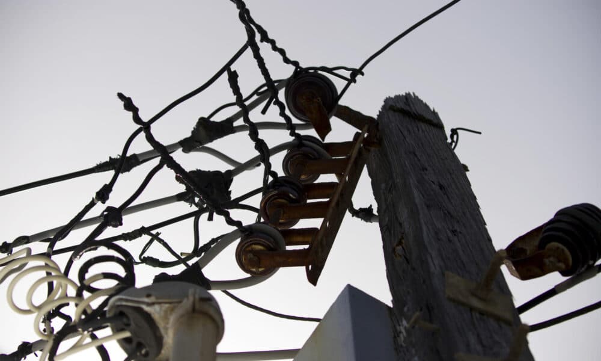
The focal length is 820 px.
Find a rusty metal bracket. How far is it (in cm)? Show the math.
Position in the image: (336, 209)
Edge pixels: (309, 281), (366, 127)
Size in the image = √((366 − 309)² + (281 − 127)²) = 164 px
Actual size ≈ 49.5 cm
Distance = focal length × actual size / size in the image = 820 × 49.5 / 164 = 247.5 cm
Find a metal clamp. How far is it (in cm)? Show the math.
Position in the image: (482, 292)
Edge pixels: (445, 275), (513, 307)
Size in the image = √((513 − 445)² + (307 − 275)²) = 75 px
Actual size ≈ 17.2 cm
Distance = focal length × actual size / size in the image = 820 × 17.2 / 75 = 188.1 cm
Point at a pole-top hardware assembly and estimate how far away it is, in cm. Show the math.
Position in the image: (298, 207)
Edge pixels: (260, 274), (366, 125)
Size in the image = √((366 − 260)² + (274 − 125)²) = 183 px
Actual size ≈ 58.0 cm
Distance = focal length × actual size / size in the image = 820 × 58.0 / 183 = 259.9 cm
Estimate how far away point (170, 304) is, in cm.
177.8
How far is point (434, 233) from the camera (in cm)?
203.7
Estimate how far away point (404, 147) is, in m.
2.350
